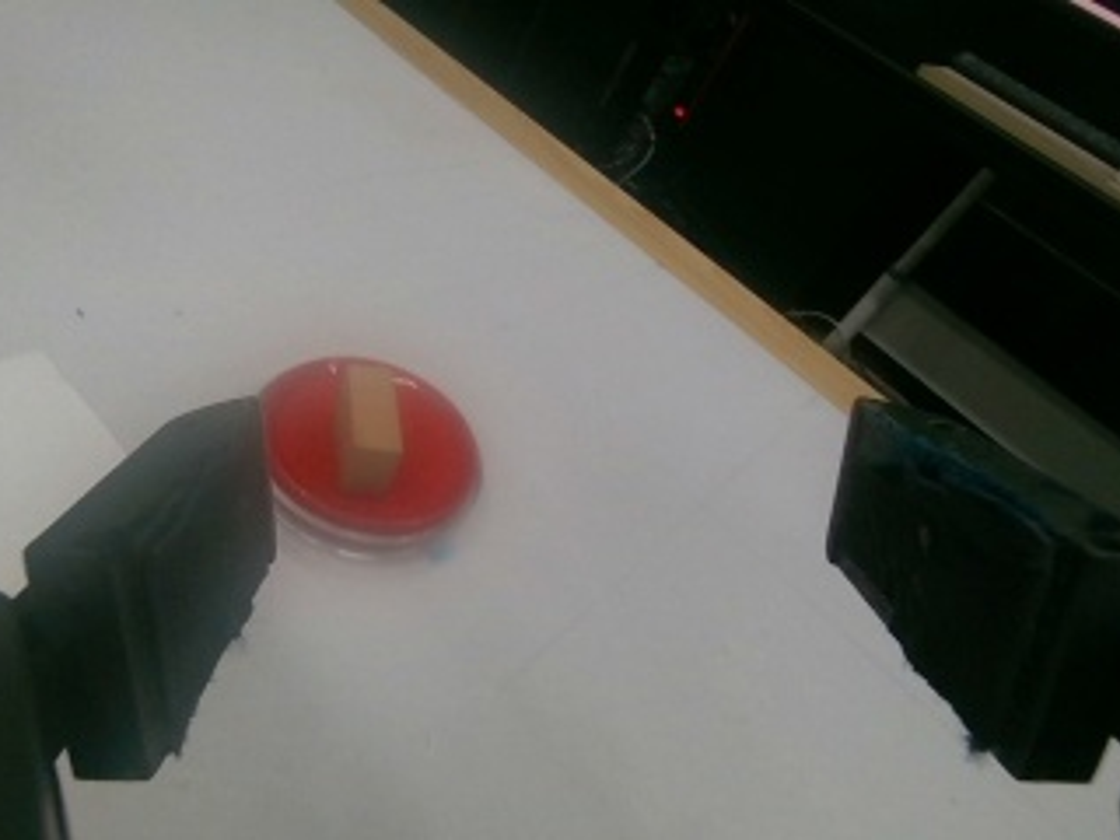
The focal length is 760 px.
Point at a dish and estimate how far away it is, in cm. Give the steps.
Location: (425, 481)
Endpoints: (372, 362), (372, 547)
Apparent size = 547 - 362 = 185 px
Real size ≈ 5.8 cm
Distance from the camera = focal length * real size / apparent size = 760 * 5.8 / 185 = 23.8 cm
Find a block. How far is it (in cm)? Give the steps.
Location: (365, 428)
Endpoints: (365, 361), (373, 490)
Apparent size = sqrt((373 - 365)^2 + (490 - 361)^2) = 129 px
Real size ≈ 4.1 cm
Distance from the camera = focal length * real size / apparent size = 760 * 4.1 / 129 = 24.2 cm
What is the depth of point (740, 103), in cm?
181.0
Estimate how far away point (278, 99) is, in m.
0.425
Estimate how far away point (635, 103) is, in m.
1.911
